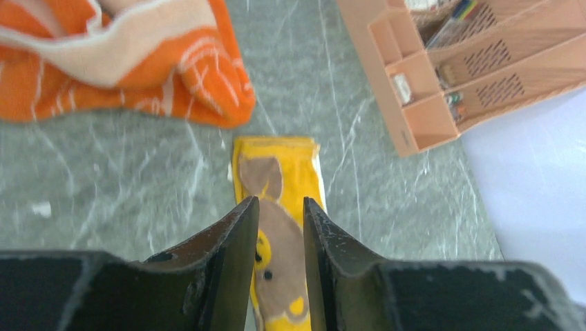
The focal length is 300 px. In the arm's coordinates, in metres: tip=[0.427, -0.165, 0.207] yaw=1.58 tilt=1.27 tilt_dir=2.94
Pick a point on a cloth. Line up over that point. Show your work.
Cloth: at (275, 162)
Spot straight below the gripper: (180, 234)
Offset right in the image ≈ 0.098 m
Offset up in the image ≈ 0.092 m
Image right, in the arm's axes = (cos(yaw), sin(yaw)) = (cos(1.58), sin(1.58)) = (-0.009, 1.000)
Image up, in the arm's axes = (-sin(yaw), cos(yaw)) = (-1.000, -0.009)
Move = offset right × image right + offset up × image up = 0.098 × (-0.009, 1.000) + 0.092 × (-1.000, -0.009) = (-0.093, 0.097) m
Target = tip + move = (0.427, -0.165) + (-0.093, 0.097) = (0.334, -0.068) m
Length of the move = √((-0.093)² + 0.097²) = 0.134 m
Lined up before the move (within 0.02 m)? 0.134 ≥ 0.02, so no
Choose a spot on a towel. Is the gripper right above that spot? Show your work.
Towel: at (141, 55)
Spot straight below the gripper: (180, 234)
Offset right in the image ≈ -0.069 m
Offset up in the image ≈ 0.154 m
Image right, in the arm's axes = (cos(yaw), sin(yaw)) = (cos(1.58), sin(1.58)) = (-0.009, 1.000)
Image up, in the arm's axes = (-sin(yaw), cos(yaw)) = (-1.000, -0.009)
Move = offset right × image right + offset up × image up = -0.069 × (-0.009, 1.000) + 0.154 × (-1.000, -0.009) = (-0.153, -0.070) m
Target = tip + move = (0.427, -0.165) + (-0.153, -0.070) = (0.274, -0.235) m
Length of the move = √((-0.153)² + (-0.070)²) = 0.168 m
Lined up (within 0.02 m)? 0.168 ≥ 0.02, so no
